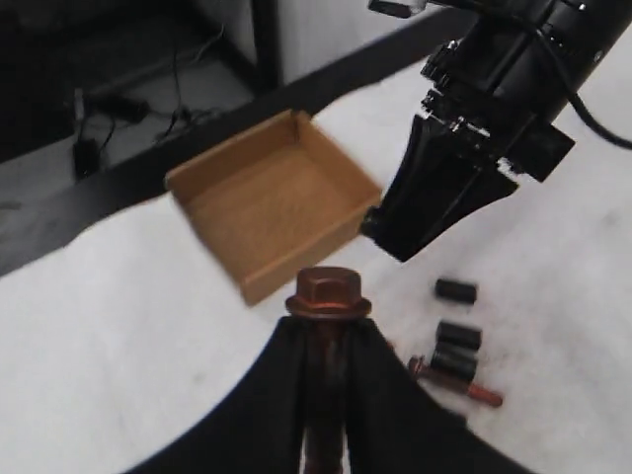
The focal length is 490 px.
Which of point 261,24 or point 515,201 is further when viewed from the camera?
point 261,24

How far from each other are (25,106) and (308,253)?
4.569 ft

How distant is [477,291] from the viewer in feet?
1.433

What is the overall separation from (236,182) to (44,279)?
202mm

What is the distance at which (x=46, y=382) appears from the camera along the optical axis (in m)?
0.391

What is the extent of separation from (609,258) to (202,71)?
1.592 metres

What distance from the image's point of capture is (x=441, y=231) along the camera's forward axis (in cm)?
26.6

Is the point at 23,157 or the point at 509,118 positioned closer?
the point at 509,118

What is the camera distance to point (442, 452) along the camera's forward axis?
0.215ft

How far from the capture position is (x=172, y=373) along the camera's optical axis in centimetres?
39.4

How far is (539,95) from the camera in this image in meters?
0.225

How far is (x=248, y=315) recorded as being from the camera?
1.396 ft

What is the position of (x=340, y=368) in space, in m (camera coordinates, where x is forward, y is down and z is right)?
(0.109, 0.034, 0.005)

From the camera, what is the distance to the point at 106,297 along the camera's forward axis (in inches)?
17.30

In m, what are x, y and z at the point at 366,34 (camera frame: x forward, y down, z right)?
(1.080, -0.401, 0.110)

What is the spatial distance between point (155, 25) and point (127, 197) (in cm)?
168.8

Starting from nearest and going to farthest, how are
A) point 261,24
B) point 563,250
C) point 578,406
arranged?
point 578,406 → point 563,250 → point 261,24

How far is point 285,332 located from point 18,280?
44.0cm

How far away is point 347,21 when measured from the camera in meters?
1.121

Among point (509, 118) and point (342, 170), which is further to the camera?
point (342, 170)

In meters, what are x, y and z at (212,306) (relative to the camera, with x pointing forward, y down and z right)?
(0.431, 0.080, -0.092)

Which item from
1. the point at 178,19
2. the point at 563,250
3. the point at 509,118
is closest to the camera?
the point at 509,118

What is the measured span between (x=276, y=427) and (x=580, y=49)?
8.75 inches
